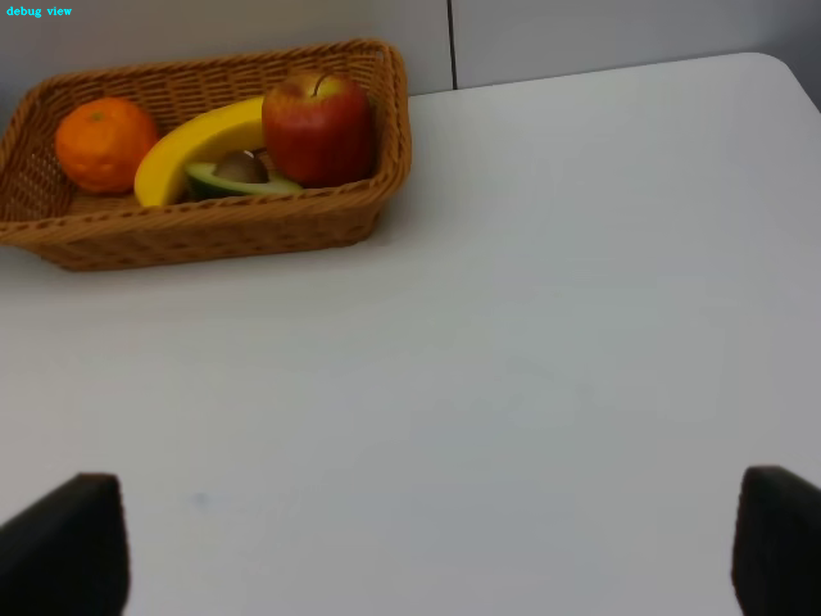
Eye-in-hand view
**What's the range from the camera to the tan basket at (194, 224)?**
485 millimetres

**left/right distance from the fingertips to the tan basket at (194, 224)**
left: 138 millimetres

